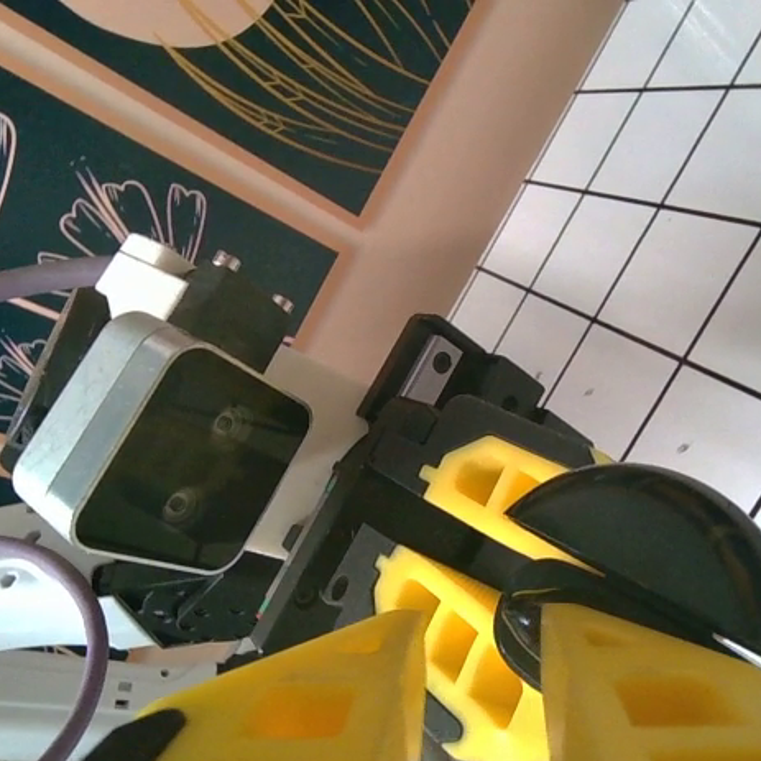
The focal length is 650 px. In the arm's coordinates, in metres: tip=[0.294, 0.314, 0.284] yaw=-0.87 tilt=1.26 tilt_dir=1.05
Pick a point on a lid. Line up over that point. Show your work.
Lid: pixel (681, 543)
Spot straight below the gripper: (540, 657)
Error right in the picture ≈ 0.029 m
Error up in the picture ≈ 0.008 m
Picture right, in the arm's axes = (cos(yaw), sin(yaw)) = (cos(-0.87), sin(-0.87)) = (0.645, -0.764)
Picture up, in the arm's axes = (-sin(yaw), cos(yaw)) = (0.764, 0.645)
Move = error right * picture right + error up * picture up = 0.029 * (0.645, -0.764) + 0.008 * (0.764, 0.645) = (0.025, -0.017) m
Target = tip + move = (0.294, 0.314) + (0.025, -0.017) = (0.319, 0.297) m
Distance to move = sqrt(0.025^2 + (-0.017)^2) = 0.030 m
Lined up before moving (within 0.02 m)? 0.030 >= 0.02, so no
